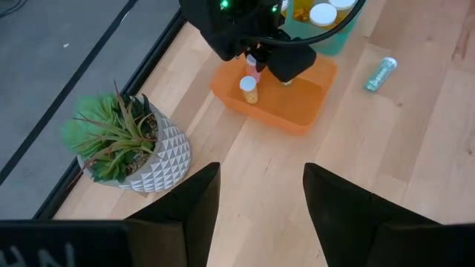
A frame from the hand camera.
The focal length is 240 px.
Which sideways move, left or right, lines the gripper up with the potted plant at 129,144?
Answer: left
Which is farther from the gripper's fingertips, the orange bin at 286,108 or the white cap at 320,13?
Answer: white cap
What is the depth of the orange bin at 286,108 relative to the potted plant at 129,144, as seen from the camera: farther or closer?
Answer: farther
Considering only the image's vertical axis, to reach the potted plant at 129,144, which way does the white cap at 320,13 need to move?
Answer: down
